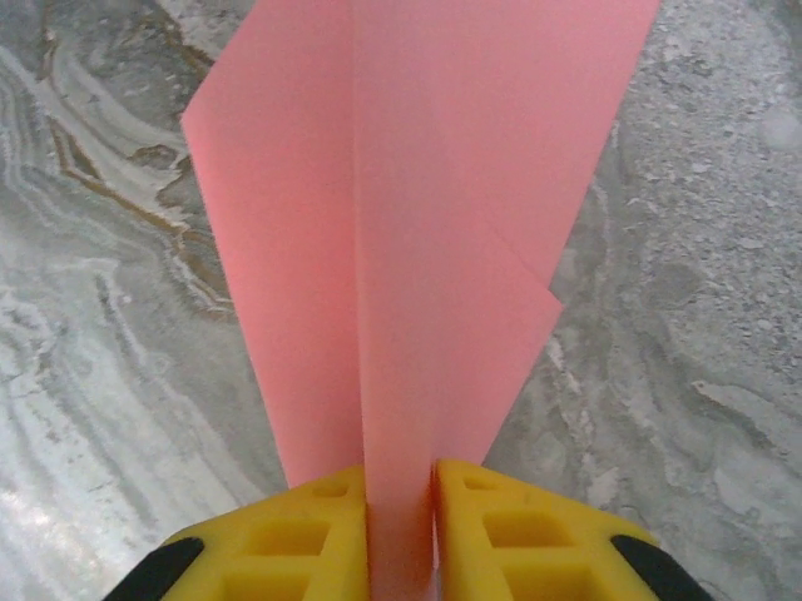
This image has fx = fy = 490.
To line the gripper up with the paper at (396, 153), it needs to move 2 millimeters left.
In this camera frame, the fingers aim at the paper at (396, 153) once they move up.
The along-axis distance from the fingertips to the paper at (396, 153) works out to 52 millimeters.
